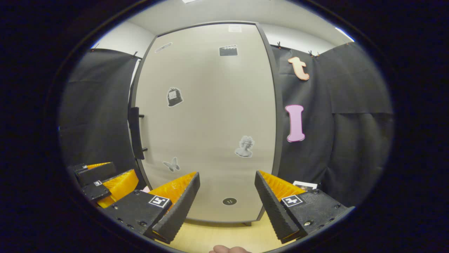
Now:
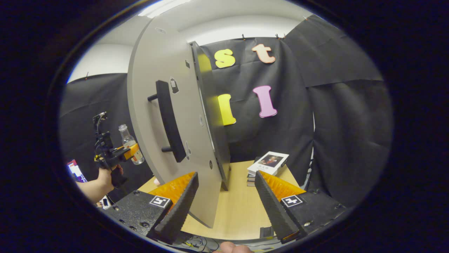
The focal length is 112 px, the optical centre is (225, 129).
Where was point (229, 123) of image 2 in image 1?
hidden
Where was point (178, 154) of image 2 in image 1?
moved
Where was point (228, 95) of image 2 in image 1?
hidden
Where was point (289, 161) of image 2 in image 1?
hidden
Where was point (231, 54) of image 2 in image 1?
hidden
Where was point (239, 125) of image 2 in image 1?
hidden
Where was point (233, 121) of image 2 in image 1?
hidden
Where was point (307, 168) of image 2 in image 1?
hidden
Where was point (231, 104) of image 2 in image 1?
hidden
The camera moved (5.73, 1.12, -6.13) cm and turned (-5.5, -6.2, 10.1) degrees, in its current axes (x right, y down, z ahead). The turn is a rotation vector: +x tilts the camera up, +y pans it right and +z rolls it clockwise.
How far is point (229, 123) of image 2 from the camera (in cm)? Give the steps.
In image 1: hidden, so can't triangulate
Depth: about 88.2 cm
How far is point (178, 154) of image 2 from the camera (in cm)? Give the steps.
In image 1: it moved, so can't triangulate
Depth: about 15.2 cm
